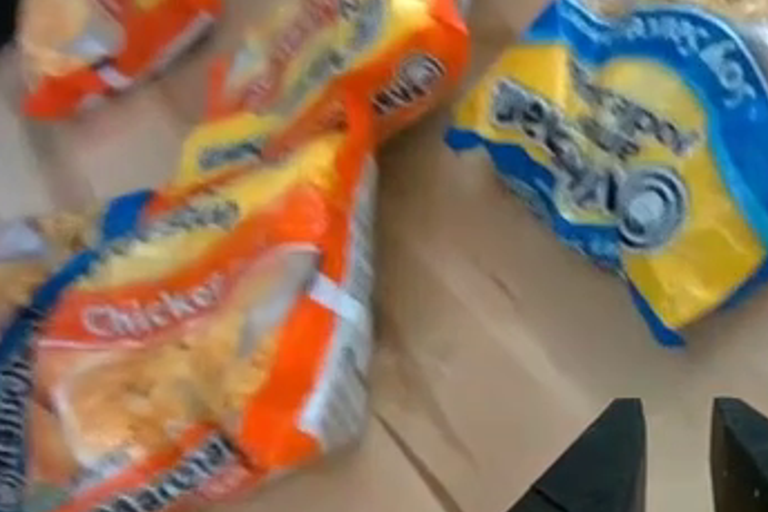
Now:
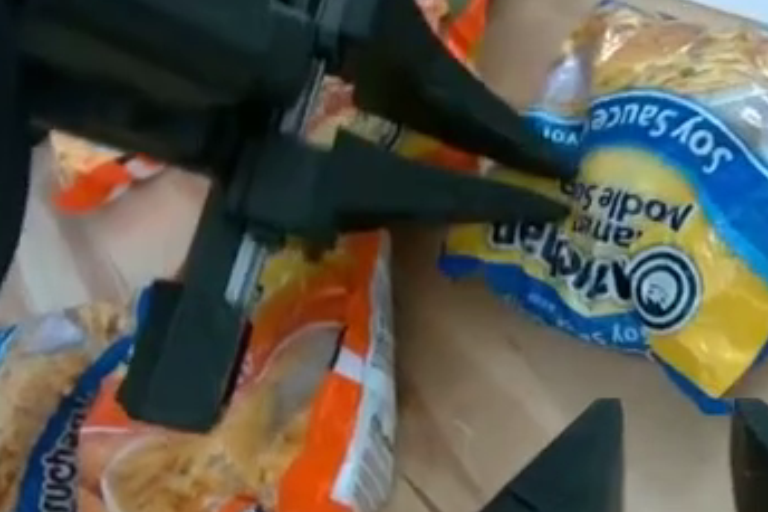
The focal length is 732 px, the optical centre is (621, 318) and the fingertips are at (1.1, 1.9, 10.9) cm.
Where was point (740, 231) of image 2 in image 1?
[740, 170]
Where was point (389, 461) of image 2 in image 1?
[361, 395]
